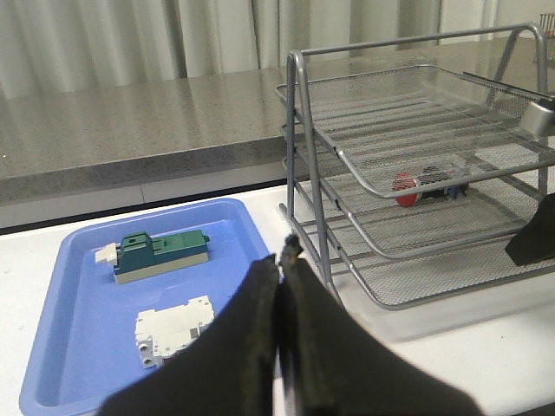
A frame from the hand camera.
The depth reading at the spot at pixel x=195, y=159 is 0.71 meters.
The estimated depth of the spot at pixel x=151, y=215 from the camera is 0.64 meters.
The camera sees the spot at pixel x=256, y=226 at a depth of 0.60 meters.
